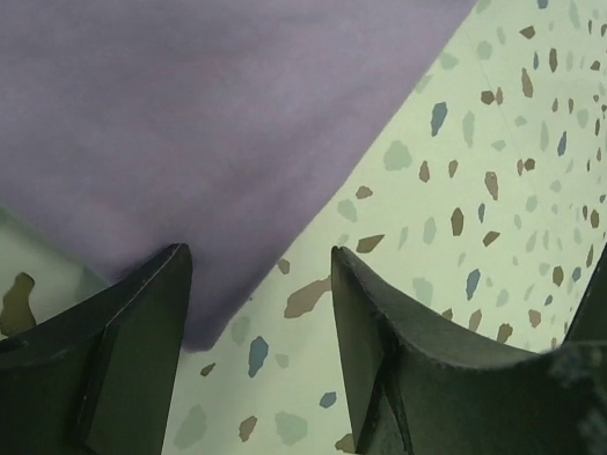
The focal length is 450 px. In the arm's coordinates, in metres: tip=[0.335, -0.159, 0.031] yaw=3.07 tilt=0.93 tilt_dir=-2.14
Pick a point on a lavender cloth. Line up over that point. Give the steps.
Lavender cloth: pixel (152, 73)
Where the gripper would land: (233, 245)
Gap right in the picture ~ -0.029 m
Gap up in the picture ~ 0.058 m
Picture right, in the arm's axes = (cos(yaw), sin(yaw)) = (cos(3.07), sin(3.07)) = (-0.997, 0.072)
Picture up, in the arm's axes = (-sin(yaw), cos(yaw)) = (-0.072, -0.997)
Move = gap right * picture right + gap up * picture up = -0.029 * (-0.997, 0.072) + 0.058 * (-0.072, -0.997) = (0.025, -0.060) m
Goal = tip + move = (0.335, -0.159) + (0.025, -0.060) = (0.360, -0.219) m
Distance to move = sqrt(0.025**2 + (-0.060)**2) = 0.065 m
Lined up already (within 0.02 m)? 0.065 >= 0.02, so no
